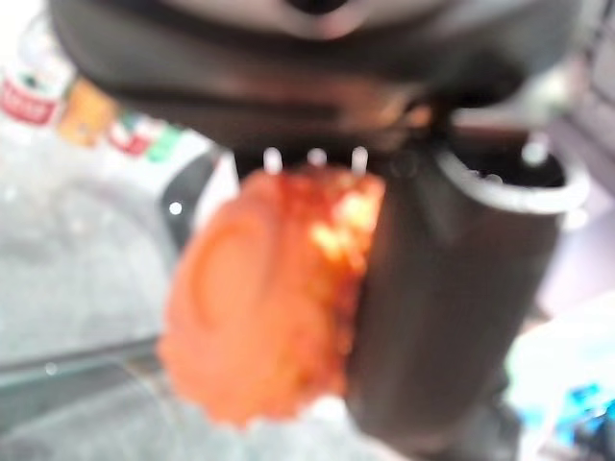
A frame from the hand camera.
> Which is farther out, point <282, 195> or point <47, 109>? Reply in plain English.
It would be point <47, 109>.
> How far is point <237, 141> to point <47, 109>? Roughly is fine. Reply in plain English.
It comes to 0.46 m.
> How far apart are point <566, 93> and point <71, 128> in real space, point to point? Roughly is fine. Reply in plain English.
It comes to 0.57 m.
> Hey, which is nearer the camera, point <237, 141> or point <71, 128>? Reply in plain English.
Point <237, 141> is nearer.
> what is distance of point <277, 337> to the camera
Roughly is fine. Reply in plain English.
I'd say 0.07 m.
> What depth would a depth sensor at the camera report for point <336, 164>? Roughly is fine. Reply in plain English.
0.10 m or so.
